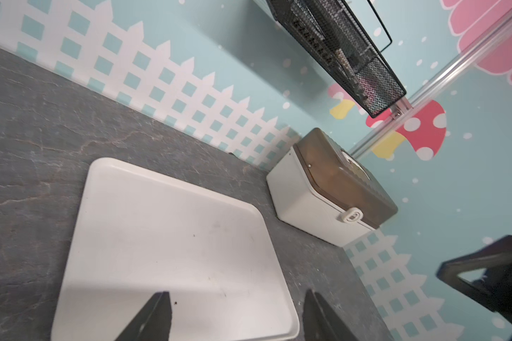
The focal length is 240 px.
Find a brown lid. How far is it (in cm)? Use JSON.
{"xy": [341, 180], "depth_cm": 57.1}
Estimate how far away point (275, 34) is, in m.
0.56
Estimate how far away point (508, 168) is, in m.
0.60
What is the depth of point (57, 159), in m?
0.34
